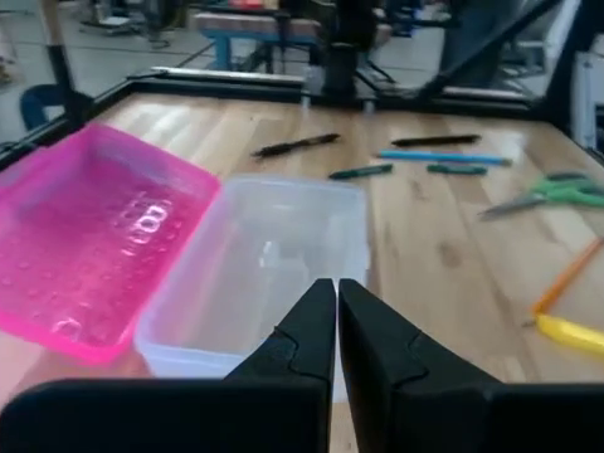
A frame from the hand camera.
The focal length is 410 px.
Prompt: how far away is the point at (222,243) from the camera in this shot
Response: 35.6 centimetres

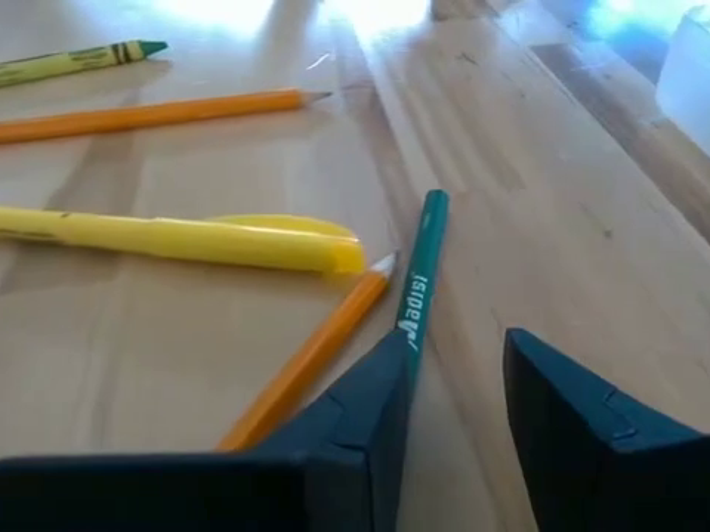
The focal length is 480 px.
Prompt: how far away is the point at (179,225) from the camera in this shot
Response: 14.8 centimetres

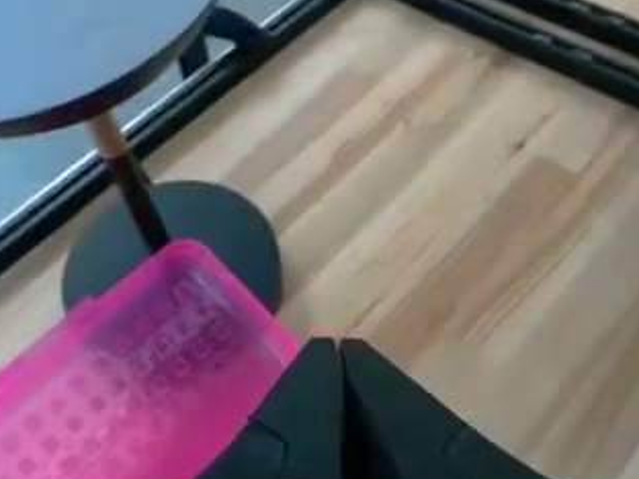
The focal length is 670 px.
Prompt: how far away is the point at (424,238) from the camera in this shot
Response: 48.6 centimetres

